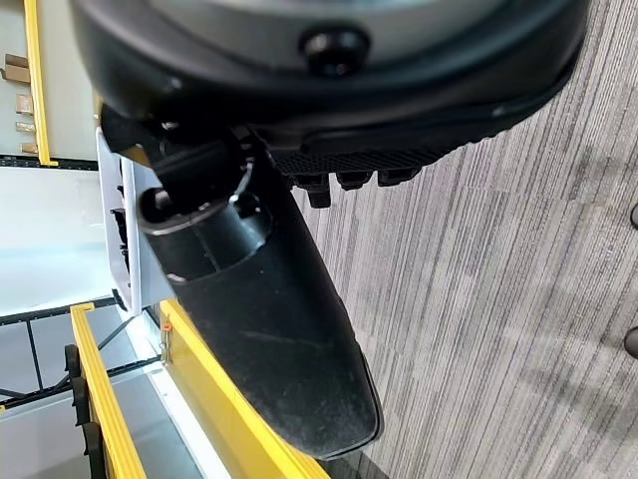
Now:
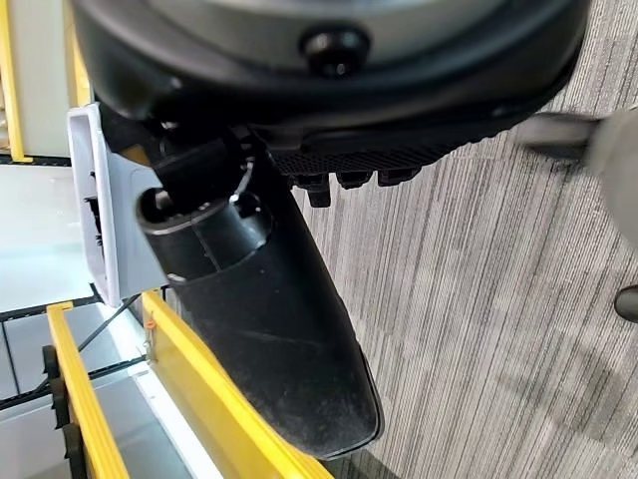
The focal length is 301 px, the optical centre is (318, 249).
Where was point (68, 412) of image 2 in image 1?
[88, 410]
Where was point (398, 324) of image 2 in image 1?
[408, 344]
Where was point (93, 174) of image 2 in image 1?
[119, 185]
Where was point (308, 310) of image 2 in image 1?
on the gripper
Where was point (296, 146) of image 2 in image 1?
on the gripper
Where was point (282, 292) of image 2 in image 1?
on the gripper
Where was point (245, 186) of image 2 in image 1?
on the gripper
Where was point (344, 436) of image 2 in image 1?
on the gripper
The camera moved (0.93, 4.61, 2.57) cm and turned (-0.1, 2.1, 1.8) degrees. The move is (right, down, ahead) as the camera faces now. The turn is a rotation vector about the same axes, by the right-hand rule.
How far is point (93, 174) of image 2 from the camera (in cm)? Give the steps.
Match in image 1: (119, 185)
Lens distortion: small
With the camera's turn undone = (119, 185) rotated by (0.1, -2.1, -1.8) degrees = (101, 189)
Shift in y = 189 - 174 = 15 px
Pixels from centre = 189 - 249 = -60 px
Depth = (focal length * move down - pixels from centre * move ahead) / shift = (301 * 4.61 - (-60) * 2.57) / 15 = (1387.61 - (-154.2)) / 15 = 1541.81 / 15 = 102.8 cm
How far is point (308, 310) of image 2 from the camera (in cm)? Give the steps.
Match in image 1: it moves with the camera, so can't triangulate
Depth ≈ 8.0 cm
